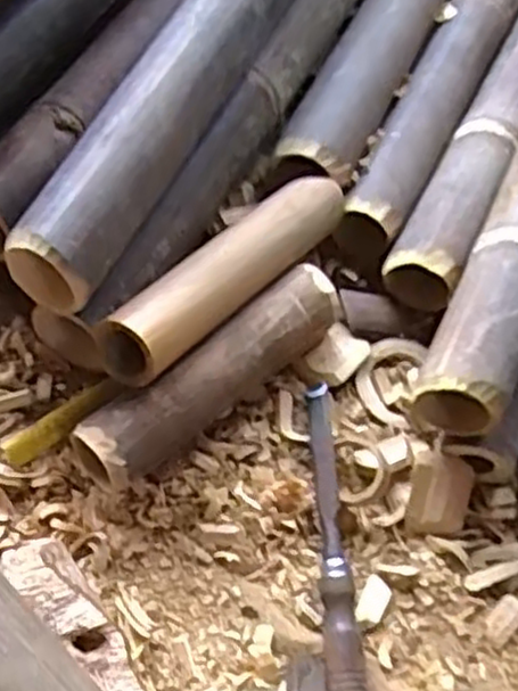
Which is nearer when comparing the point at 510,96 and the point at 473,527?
the point at 473,527

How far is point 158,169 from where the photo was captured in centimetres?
56.7

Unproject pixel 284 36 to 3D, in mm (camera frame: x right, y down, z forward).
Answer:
(14, -243, 711)

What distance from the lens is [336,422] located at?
0.630 meters

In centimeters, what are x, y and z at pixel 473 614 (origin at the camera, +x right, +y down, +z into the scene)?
(14.5, 18.8, 58.1)

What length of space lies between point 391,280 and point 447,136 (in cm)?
13.9

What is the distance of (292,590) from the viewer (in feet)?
1.843

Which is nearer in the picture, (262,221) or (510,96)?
(262,221)

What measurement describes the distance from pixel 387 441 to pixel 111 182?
26.8 centimetres

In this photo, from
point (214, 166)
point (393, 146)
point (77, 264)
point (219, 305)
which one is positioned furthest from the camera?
point (393, 146)

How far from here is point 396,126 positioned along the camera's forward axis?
0.729 m

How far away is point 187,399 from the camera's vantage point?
0.551 m

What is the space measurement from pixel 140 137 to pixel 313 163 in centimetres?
17.3

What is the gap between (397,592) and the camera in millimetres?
581

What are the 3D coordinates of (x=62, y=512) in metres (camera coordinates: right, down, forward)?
(-0.137, 0.116, 0.548)

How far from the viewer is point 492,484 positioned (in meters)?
0.624

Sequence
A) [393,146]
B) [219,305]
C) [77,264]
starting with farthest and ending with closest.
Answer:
[393,146] → [219,305] → [77,264]

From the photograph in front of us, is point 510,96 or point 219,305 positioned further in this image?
point 510,96

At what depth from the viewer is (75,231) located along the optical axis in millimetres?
509

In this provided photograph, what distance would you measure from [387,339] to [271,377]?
10.2cm

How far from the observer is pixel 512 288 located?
596mm

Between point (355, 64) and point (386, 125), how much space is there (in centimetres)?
5.6

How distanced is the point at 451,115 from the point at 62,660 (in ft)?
1.860
